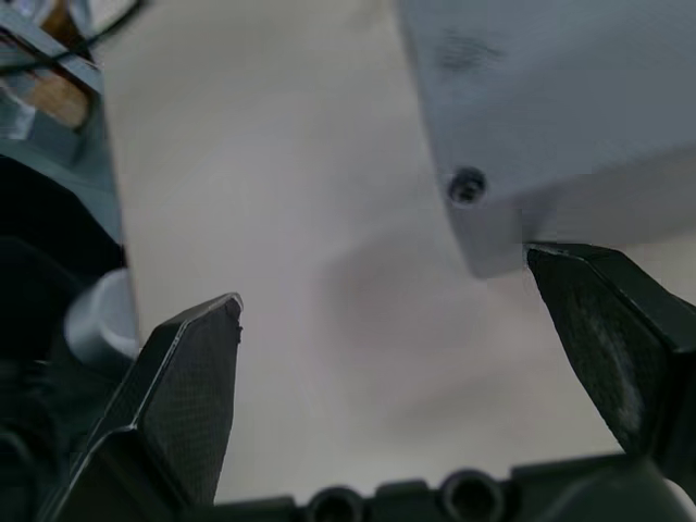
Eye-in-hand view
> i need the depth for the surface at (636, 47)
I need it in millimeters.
76 millimeters
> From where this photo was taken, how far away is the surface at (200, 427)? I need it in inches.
3 inches
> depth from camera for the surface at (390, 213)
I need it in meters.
0.14 meters
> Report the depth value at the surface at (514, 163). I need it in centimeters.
8 centimeters
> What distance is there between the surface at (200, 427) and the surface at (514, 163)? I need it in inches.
3 inches
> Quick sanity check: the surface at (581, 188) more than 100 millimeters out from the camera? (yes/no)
No
